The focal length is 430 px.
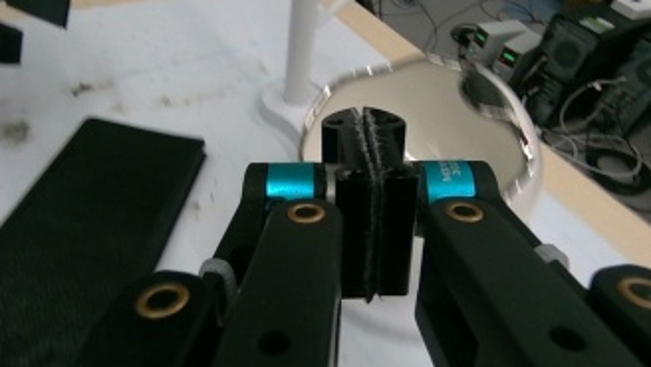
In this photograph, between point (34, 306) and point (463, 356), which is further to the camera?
point (34, 306)

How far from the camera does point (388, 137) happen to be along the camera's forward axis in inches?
4.07

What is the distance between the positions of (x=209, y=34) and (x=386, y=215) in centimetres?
41.1

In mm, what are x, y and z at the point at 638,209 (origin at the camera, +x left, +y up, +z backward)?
(-917, -75, -1260)

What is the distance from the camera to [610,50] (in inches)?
51.29

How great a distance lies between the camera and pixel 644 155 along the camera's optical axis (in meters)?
1.43

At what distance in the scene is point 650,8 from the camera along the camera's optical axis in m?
1.32

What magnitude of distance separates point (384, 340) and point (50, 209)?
212mm

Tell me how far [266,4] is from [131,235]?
1.148 ft

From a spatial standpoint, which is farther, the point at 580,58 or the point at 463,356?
the point at 580,58

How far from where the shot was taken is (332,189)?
9.2 cm

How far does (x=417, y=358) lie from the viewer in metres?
0.24

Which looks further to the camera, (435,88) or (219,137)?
(219,137)

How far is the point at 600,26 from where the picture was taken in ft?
4.12

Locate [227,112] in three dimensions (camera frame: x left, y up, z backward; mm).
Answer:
(83, 61, -364)

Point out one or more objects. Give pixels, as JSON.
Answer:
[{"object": "bowl", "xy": [471, 120]}]

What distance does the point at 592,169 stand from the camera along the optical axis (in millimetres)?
1330

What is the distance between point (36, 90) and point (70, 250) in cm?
18.9
